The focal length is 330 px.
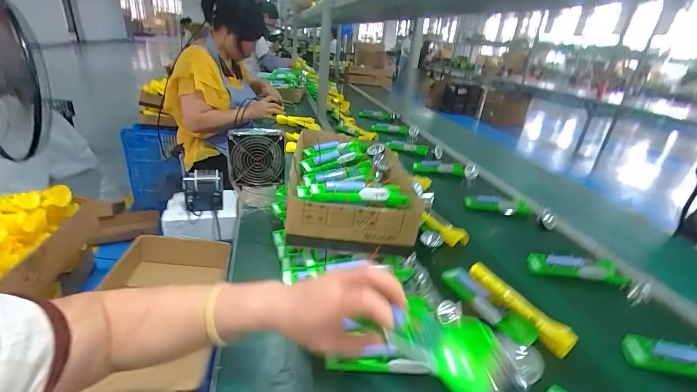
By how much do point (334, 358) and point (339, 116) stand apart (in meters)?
1.431

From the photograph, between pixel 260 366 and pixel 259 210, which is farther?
pixel 259 210

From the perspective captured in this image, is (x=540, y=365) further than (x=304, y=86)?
No

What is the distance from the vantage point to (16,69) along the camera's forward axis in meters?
0.866

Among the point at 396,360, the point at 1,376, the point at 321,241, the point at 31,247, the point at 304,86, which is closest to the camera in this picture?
the point at 1,376

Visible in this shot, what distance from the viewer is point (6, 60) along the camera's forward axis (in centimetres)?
84.6

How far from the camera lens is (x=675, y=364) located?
0.455 meters

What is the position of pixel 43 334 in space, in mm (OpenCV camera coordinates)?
(-220, 100, 235)

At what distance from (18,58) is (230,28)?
29.72 inches

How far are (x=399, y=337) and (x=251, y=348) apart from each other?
0.235 meters

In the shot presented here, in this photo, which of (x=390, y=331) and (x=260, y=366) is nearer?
(x=390, y=331)

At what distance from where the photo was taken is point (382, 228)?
1.668ft

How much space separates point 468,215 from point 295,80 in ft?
5.210

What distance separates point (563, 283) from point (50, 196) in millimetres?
1029

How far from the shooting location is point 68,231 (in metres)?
1.794

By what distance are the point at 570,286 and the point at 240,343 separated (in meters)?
0.601

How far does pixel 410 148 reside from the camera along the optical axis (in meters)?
1.292

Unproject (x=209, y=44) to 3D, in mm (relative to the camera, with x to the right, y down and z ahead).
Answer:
(-616, -668, 1443)

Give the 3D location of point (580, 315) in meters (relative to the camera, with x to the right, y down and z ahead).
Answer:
(0.416, 0.215, 0.586)

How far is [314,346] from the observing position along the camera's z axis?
300 mm

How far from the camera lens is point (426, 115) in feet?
8.278

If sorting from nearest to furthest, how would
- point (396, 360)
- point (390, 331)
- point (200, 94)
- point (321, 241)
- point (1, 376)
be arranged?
point (1, 376) → point (390, 331) → point (396, 360) → point (321, 241) → point (200, 94)

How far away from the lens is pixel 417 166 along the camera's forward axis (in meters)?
1.120
